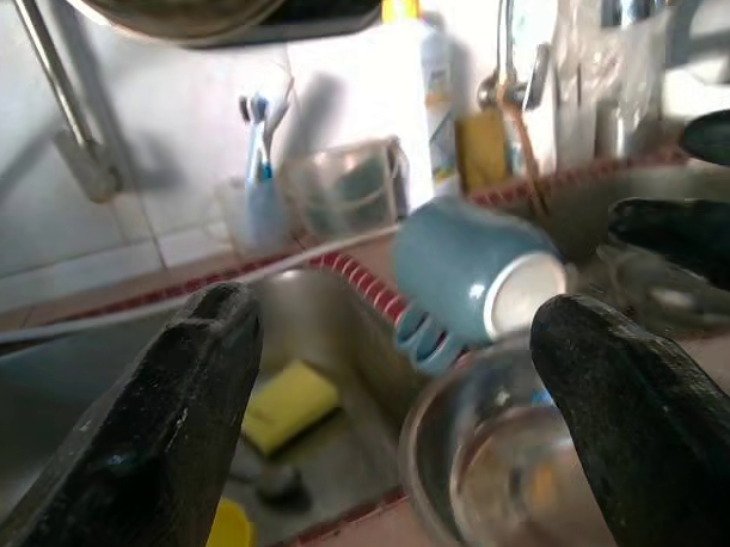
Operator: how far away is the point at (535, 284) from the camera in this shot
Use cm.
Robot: 27.2 centimeters
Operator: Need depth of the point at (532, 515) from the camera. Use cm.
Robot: 19.5 centimeters
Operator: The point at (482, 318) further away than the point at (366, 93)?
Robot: No
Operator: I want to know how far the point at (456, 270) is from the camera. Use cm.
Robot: 28.5 centimeters
